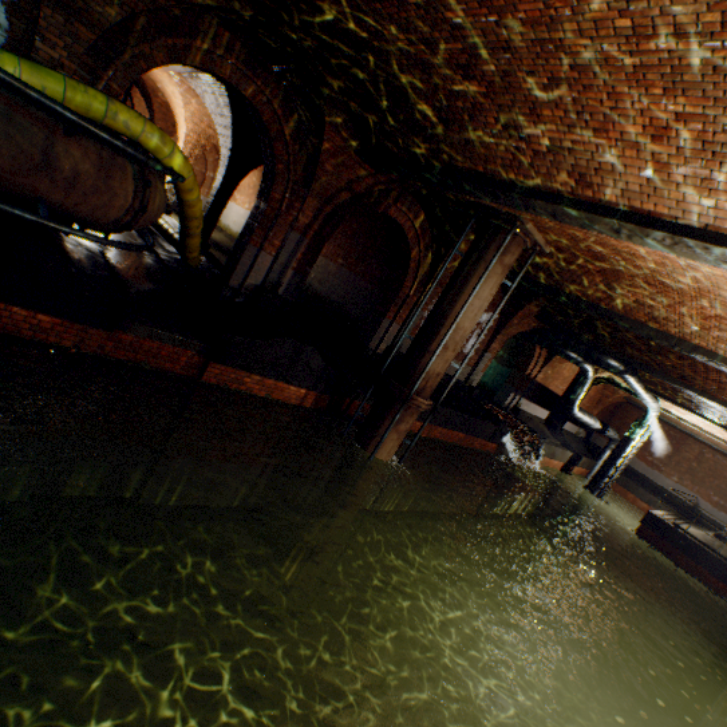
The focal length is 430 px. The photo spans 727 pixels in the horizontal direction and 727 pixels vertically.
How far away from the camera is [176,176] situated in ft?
19.3

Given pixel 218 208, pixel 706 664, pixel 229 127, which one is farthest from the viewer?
pixel 706 664

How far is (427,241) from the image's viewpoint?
13.0 meters

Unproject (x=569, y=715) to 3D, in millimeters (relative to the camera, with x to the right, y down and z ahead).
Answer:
(5780, 9842, 11186)

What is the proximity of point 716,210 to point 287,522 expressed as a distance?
11.0 m

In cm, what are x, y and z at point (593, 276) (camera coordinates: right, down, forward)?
(495, -185, 901)

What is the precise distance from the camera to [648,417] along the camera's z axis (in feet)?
68.7

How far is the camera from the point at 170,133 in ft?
69.9

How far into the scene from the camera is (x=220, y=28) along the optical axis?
26.5 ft

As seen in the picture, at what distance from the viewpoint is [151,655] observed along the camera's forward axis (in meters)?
7.34

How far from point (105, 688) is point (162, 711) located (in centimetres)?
96

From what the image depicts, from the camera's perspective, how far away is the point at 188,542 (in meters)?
9.43

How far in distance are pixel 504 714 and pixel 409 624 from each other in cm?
309

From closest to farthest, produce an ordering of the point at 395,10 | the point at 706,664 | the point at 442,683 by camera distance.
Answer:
the point at 395,10
the point at 442,683
the point at 706,664

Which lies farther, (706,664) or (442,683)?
(706,664)

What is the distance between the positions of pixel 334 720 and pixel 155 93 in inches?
920

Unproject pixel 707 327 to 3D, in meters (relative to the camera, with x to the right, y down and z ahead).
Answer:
(6.39, -0.66, 7.64)

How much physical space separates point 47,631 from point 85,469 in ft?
8.87

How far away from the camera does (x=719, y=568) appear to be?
629 inches

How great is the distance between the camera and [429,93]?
19.8 ft

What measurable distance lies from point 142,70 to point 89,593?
917cm

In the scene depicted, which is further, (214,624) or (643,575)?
(643,575)

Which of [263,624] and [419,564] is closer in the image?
[263,624]
